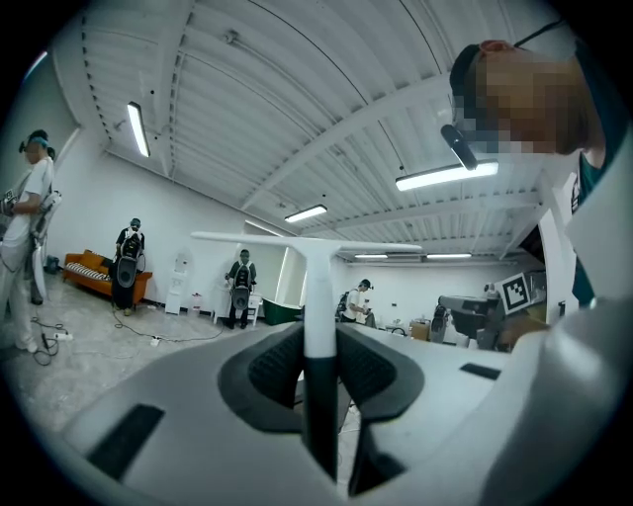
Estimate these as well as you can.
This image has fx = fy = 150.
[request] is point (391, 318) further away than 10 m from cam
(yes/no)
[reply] No.
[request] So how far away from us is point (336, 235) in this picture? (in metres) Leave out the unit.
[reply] 4.43
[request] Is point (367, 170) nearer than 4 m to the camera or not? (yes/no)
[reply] Yes.
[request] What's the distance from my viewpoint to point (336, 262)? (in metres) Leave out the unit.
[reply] 5.06
